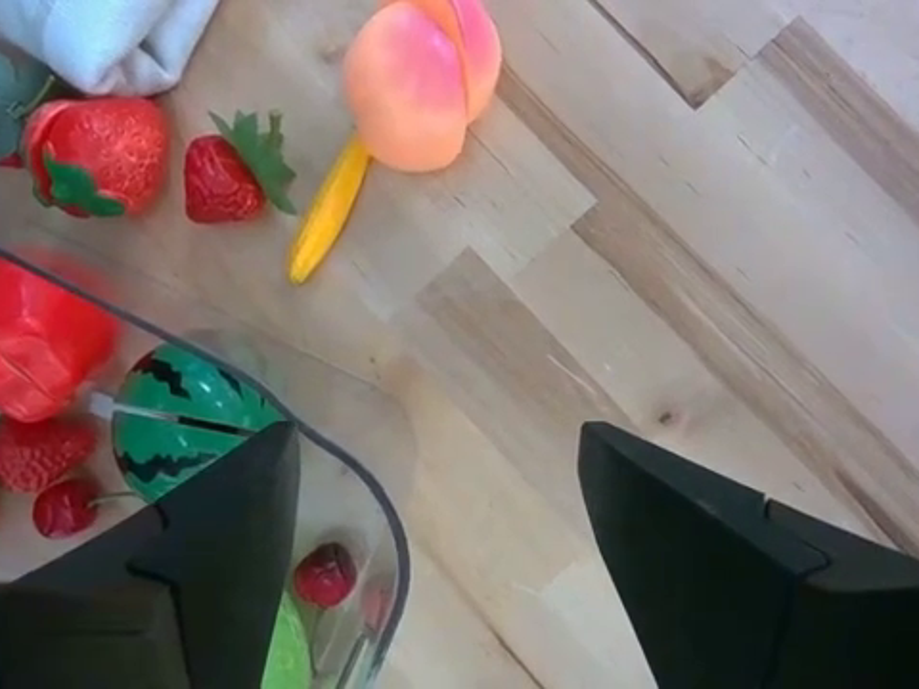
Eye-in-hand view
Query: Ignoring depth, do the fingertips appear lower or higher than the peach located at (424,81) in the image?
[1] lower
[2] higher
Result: [1] lower
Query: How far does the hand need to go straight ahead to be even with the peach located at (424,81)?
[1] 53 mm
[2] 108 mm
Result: [2] 108 mm
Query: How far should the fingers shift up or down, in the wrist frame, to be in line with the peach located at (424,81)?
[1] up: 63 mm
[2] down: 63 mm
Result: [1] up: 63 mm
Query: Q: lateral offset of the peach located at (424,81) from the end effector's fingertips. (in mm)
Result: Left: 3 mm.
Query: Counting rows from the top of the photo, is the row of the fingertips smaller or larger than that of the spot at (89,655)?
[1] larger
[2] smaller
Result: [2] smaller
